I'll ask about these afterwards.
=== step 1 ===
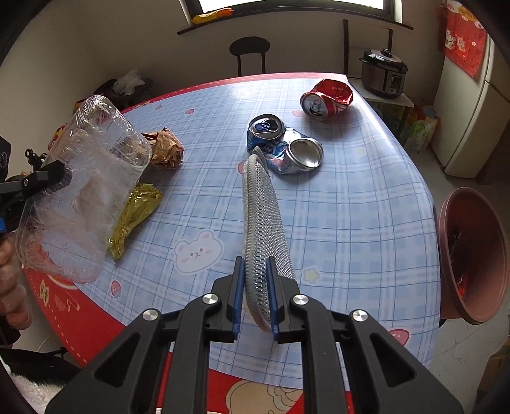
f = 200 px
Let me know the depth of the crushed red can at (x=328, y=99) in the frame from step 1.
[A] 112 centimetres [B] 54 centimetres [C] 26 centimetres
C
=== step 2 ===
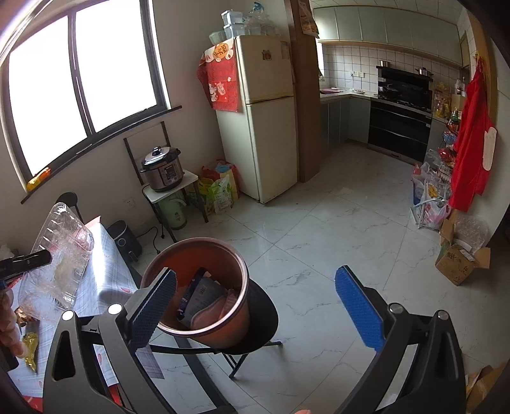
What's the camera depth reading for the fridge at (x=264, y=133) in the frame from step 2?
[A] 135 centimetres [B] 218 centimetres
A
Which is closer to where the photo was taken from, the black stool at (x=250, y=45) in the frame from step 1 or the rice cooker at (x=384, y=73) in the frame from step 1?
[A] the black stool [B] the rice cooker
B
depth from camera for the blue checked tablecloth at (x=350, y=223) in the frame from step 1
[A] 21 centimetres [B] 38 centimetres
A
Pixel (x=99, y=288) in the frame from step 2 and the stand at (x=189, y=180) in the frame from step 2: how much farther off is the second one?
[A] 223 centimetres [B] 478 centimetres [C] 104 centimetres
C
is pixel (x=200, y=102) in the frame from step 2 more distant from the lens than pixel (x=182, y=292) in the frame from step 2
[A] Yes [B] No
A
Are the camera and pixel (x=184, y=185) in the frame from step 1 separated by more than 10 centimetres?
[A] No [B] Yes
B
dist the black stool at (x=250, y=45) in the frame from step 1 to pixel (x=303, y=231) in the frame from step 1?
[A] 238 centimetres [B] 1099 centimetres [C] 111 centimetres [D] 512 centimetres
C
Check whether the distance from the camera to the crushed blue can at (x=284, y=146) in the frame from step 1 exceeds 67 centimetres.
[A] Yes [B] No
B
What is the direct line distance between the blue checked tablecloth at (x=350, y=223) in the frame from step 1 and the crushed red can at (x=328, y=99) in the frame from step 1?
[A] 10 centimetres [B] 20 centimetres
B
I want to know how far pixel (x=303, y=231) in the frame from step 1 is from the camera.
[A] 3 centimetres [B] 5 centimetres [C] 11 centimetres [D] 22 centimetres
D
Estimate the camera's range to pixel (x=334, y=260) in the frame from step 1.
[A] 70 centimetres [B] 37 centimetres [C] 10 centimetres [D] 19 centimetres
D
